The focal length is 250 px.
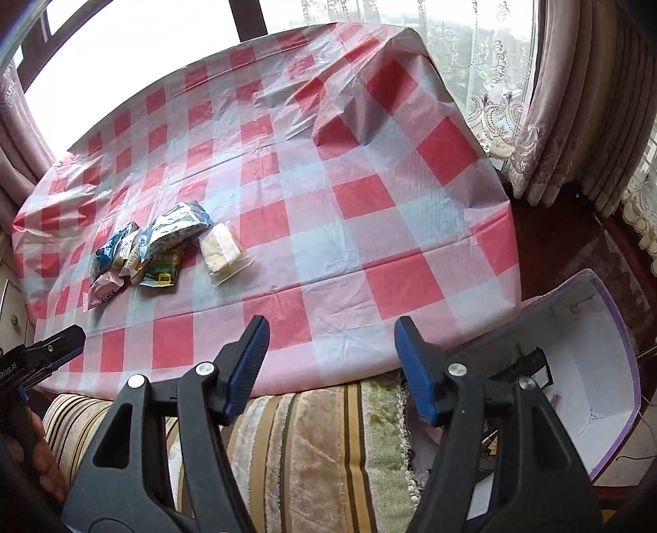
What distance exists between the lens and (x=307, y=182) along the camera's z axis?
0.294m

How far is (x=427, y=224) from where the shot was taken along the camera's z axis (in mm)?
236

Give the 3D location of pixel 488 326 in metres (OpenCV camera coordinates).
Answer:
(0.130, 0.059, 0.177)

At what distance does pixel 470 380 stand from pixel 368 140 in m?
0.298

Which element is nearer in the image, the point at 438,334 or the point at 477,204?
the point at 438,334

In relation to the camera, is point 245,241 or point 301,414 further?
point 245,241

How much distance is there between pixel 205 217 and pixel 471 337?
0.301m

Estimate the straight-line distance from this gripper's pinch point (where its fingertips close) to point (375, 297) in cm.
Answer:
8.2

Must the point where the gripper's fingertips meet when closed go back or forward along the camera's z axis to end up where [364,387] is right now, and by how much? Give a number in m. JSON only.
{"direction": "forward", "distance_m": 0.037}

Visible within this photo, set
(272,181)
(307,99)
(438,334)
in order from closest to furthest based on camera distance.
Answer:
1. (438,334)
2. (272,181)
3. (307,99)

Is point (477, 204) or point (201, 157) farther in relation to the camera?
point (201, 157)

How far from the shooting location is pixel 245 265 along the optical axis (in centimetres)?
23.2

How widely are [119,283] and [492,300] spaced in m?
0.419

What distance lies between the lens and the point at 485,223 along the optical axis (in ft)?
0.704

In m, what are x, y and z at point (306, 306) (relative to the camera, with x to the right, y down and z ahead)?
(-0.021, 0.042, 0.208)

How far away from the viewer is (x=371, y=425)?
13.4 cm

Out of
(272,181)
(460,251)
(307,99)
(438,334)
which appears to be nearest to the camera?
(438,334)

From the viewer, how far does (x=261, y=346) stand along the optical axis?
0.100 m

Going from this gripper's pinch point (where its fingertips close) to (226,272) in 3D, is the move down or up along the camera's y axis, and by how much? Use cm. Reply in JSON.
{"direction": "up", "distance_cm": 2.1}

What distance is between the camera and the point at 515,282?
7.24 inches

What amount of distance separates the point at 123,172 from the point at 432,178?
0.605 m

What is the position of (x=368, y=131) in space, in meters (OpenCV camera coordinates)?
(0.046, -0.159, 0.293)

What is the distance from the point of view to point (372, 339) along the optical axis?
0.602 feet

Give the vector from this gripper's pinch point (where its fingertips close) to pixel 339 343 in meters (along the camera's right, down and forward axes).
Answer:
(0.004, 0.030, 0.057)

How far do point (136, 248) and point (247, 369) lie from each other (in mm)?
270

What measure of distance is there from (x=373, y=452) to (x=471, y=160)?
262 millimetres

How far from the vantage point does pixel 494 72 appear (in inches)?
22.32
